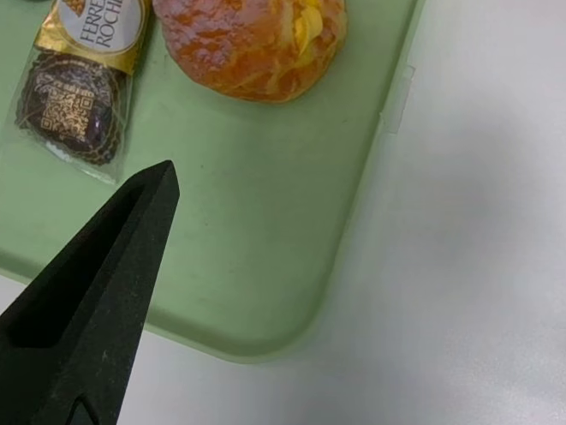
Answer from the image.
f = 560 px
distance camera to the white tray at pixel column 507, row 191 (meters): Not in frame
the spot at column 363, row 334 depth value (meters): 0.228
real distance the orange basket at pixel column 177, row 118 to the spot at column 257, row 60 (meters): Can't see any orange basket
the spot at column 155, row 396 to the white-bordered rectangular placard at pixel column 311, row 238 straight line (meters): No white-bordered rectangular placard in this image
bun (x, y): column 249, row 2
